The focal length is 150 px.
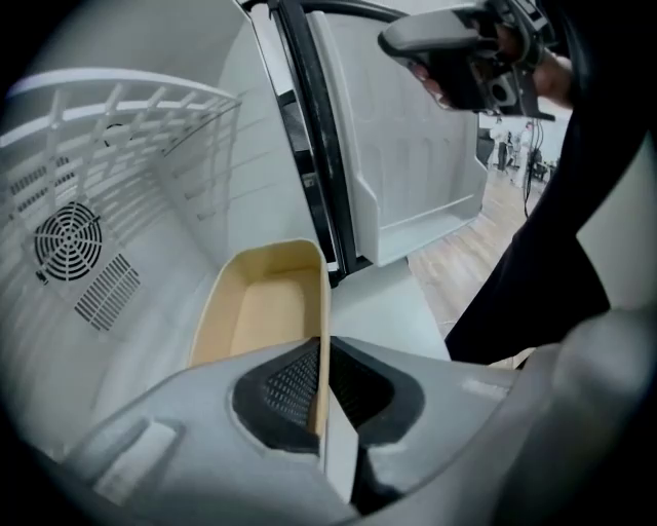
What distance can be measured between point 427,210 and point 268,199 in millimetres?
319

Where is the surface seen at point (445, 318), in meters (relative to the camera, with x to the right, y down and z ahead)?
(0.962, 0.472, 1.048)

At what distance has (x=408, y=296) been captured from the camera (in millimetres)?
293

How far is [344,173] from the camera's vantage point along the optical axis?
191 millimetres

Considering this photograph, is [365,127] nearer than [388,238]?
Yes

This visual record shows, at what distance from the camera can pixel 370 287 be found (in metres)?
0.325

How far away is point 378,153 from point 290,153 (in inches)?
5.09

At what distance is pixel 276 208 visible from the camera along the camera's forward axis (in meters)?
0.216

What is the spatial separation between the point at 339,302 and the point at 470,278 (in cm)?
157.4

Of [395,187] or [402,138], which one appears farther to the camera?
[395,187]

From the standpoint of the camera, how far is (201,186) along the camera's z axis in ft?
0.596

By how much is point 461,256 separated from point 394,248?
1.629m

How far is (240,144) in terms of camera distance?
0.154 meters

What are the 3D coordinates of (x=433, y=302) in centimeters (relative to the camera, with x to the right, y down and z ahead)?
(90.4, 35.1, 114.6)

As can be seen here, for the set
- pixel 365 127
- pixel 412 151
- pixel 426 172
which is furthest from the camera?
pixel 426 172

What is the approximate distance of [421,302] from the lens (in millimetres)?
278

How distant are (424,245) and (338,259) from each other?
0.542 ft

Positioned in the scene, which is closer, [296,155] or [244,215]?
[296,155]

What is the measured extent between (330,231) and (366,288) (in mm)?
151

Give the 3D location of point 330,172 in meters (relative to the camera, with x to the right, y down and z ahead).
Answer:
(0.003, -0.116, 0.185)

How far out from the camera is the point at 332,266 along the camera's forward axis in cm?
32.7

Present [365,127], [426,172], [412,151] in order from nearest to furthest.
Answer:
1. [365,127]
2. [412,151]
3. [426,172]

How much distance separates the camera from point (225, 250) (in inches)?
10.14
